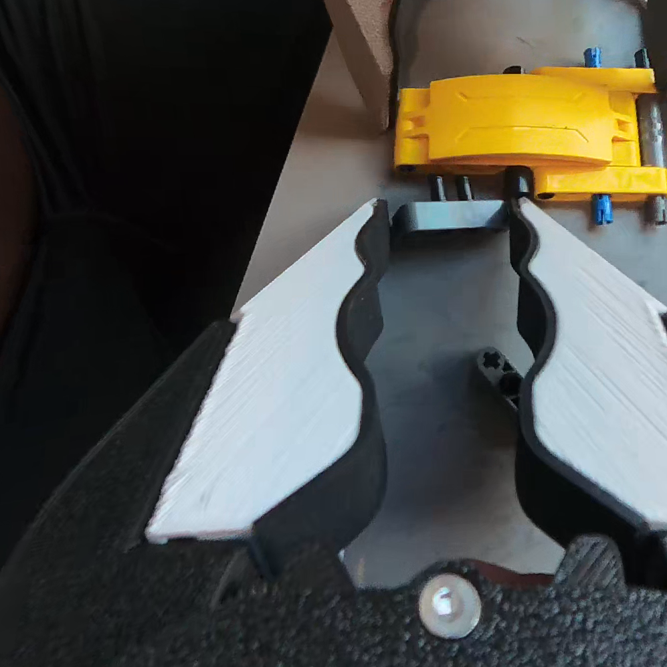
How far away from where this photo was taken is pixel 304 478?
7.3 centimetres

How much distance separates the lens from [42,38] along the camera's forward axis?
0.303 meters

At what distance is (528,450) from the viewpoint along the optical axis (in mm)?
72

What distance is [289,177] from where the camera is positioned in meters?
0.160

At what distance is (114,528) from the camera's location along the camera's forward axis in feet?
0.239

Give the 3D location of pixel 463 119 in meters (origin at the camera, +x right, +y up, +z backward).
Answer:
(0.035, 0.058, -0.135)

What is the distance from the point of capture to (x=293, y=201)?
0.523ft

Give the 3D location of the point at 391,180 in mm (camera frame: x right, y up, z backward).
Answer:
(18, 46, -154)

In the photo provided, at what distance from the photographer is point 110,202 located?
32.0cm

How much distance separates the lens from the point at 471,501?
142mm

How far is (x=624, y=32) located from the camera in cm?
14.4

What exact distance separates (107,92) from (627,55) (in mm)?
266

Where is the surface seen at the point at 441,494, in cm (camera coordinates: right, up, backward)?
(3.0, -4.1, -14.4)
